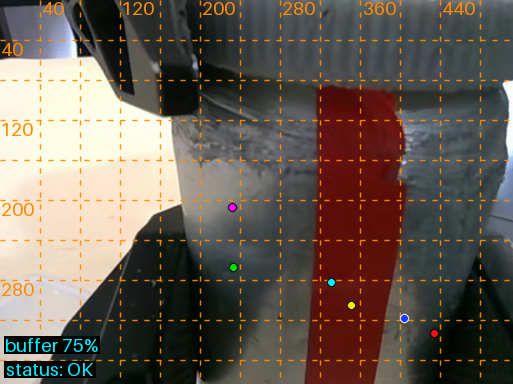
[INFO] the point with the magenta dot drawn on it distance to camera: 0.063 m.
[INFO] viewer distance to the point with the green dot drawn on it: 0.066 m.
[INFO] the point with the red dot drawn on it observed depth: 0.070 m.
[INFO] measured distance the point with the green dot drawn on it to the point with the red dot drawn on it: 0.029 m.
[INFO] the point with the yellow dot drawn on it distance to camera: 0.063 m.
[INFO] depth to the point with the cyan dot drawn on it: 0.062 m.
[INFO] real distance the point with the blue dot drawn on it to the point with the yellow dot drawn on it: 0.008 m.
